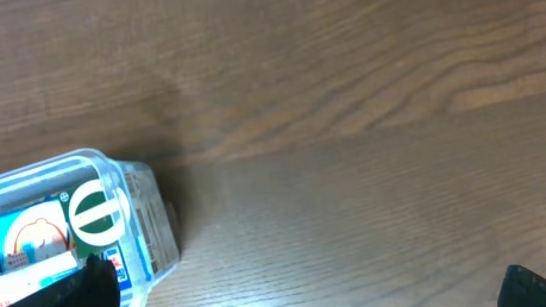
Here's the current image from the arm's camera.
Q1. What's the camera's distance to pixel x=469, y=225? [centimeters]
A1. 34.3

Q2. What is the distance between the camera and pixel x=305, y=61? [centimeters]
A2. 37.3

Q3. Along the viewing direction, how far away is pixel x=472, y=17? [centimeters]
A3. 34.4

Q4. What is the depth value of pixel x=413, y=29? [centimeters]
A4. 35.4

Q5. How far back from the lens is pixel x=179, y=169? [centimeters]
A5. 39.5

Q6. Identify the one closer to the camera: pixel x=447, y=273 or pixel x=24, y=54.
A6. pixel x=447, y=273

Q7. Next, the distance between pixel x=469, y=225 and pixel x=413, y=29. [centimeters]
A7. 19.2

